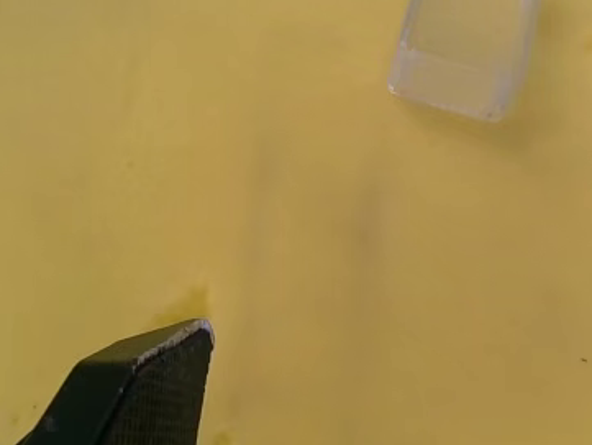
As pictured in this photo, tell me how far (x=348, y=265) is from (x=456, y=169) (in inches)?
1.67

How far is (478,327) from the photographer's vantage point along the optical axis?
0.525ft

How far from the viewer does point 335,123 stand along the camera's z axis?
0.19m

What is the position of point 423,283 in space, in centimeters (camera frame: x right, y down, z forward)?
(3.4, 1.6, 16.7)

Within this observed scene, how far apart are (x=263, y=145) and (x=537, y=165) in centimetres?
7.8

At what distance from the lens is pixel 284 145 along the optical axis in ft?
0.61

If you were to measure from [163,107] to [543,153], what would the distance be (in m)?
0.11

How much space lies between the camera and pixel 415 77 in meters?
0.19

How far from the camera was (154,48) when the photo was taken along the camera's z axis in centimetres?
19.7

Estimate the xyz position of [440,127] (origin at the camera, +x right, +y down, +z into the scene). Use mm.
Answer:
(42, -27, 188)

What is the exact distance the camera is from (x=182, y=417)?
0.296 ft

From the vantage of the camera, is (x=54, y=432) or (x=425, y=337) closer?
(x=54, y=432)

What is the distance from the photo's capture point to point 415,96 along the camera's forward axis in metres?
0.19

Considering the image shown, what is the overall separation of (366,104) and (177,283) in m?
0.07

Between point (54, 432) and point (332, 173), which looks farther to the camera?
point (332, 173)

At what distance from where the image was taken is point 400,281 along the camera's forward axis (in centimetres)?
16.8

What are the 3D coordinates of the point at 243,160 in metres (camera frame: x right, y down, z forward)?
(-0.014, -0.017, 0.183)

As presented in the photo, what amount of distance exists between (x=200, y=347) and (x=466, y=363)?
81 mm

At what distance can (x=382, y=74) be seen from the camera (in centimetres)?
19.4

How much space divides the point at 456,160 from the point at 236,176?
6.2 centimetres

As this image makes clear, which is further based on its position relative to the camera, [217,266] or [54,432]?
[217,266]
